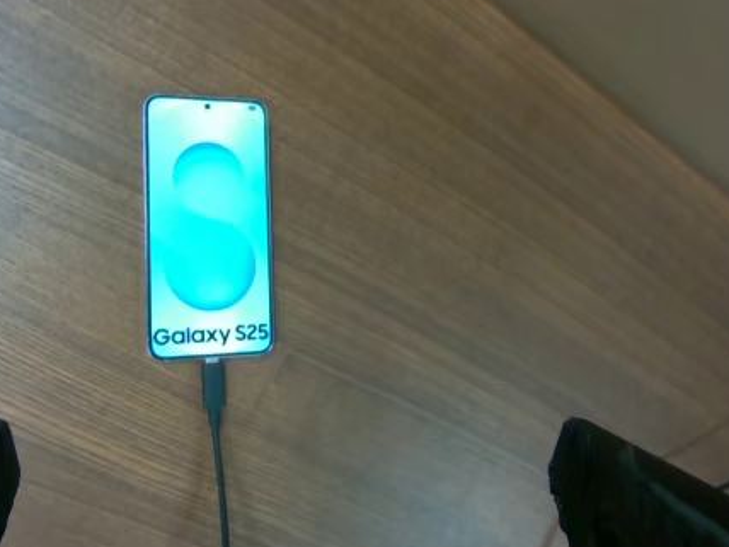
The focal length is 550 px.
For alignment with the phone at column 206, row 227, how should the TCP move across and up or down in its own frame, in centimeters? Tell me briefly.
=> Go 4.7 centimeters left and 5.4 centimeters down.
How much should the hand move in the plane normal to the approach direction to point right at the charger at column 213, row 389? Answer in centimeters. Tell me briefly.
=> Shift 4.3 centimeters left and 13.5 centimeters down.
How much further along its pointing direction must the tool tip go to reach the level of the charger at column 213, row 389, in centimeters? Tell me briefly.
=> Something like 17.7 centimeters.
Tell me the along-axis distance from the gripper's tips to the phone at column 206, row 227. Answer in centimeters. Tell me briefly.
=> Close to 22.1 centimeters.
